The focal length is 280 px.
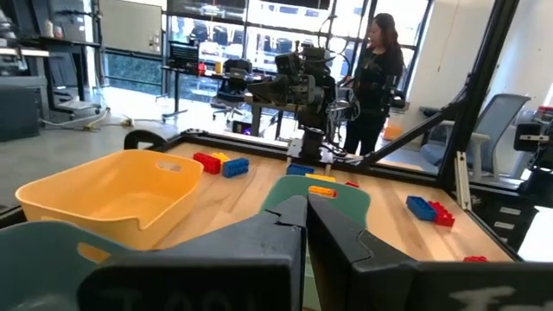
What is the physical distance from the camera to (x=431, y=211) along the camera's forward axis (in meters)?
0.553

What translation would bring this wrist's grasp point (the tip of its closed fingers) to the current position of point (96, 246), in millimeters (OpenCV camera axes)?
(-186, 66, 156)

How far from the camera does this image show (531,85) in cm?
341.1

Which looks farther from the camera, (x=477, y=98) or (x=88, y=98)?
(x=88, y=98)

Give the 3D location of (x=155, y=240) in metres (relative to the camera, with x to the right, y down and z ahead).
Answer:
(-0.157, 0.104, 0.352)

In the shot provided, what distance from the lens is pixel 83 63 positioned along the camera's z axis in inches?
145.90

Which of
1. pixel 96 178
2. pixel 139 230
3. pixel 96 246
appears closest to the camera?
pixel 96 246

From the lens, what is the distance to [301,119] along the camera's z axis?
2.454 ft

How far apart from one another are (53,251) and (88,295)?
0.307 metres

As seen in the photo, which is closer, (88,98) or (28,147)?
(28,147)

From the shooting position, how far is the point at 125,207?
0.444 meters

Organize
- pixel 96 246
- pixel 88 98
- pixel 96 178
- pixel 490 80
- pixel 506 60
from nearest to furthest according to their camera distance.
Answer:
pixel 96 246
pixel 96 178
pixel 490 80
pixel 506 60
pixel 88 98

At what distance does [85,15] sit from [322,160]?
163.89 inches

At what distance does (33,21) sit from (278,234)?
4.301m

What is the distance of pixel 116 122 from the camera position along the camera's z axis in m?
3.630

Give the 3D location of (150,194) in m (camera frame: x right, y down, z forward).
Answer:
(-0.222, 0.063, 0.480)

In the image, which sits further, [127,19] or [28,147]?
[127,19]

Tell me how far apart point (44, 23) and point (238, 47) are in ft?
7.752

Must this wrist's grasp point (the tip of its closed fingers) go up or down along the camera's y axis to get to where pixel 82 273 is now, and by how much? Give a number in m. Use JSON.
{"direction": "down", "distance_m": 0.097}

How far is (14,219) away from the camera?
366 mm

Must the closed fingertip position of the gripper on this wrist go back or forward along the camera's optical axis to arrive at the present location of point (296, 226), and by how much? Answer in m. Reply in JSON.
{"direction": "back", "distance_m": 0.035}

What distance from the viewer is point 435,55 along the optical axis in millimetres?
4149

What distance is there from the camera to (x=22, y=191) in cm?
29.9

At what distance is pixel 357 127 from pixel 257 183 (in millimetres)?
1673

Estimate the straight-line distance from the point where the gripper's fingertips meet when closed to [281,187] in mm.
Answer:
330

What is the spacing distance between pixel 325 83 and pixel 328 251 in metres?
0.641

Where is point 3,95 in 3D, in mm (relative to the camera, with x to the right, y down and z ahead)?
(-2549, -578, 2556)
